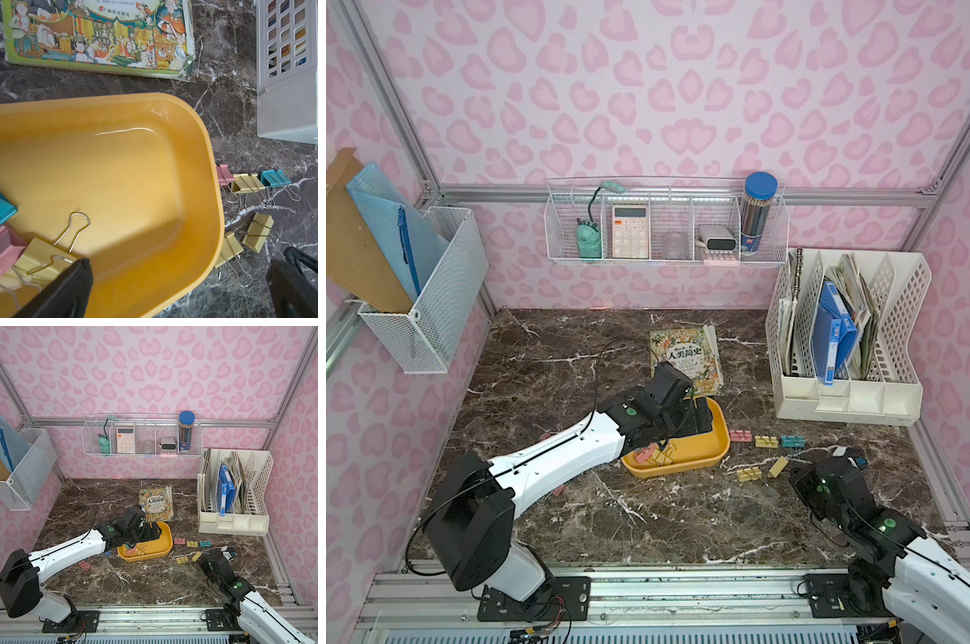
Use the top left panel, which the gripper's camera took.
The yellow clip located at x=38, y=255 lies to the gripper's left.
The fingertips would draw even with the yellow clip located at x=38, y=255 after a forward move of 5 cm.
The side-to-side move that centers the gripper on the storage box located at x=117, y=171 is 6 cm left.
